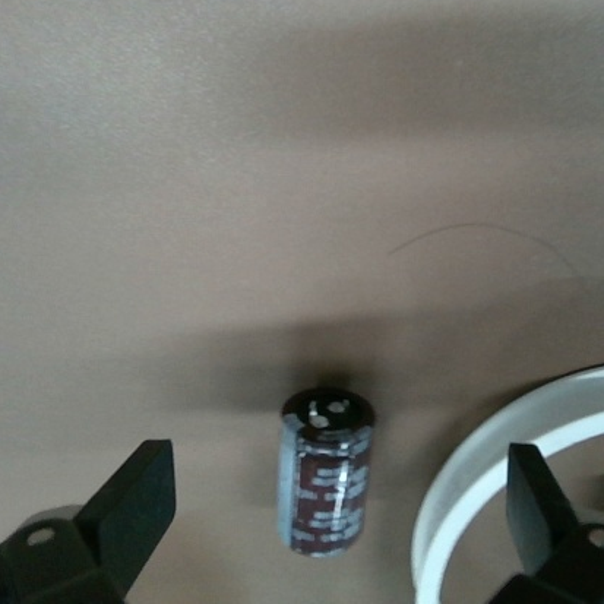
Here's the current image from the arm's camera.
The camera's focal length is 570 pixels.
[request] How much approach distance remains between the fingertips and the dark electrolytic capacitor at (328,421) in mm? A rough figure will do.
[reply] 13 mm
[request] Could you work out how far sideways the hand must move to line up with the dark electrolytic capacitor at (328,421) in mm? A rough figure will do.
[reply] left 5 mm
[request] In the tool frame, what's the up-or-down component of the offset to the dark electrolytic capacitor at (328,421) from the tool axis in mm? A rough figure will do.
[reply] up 10 mm
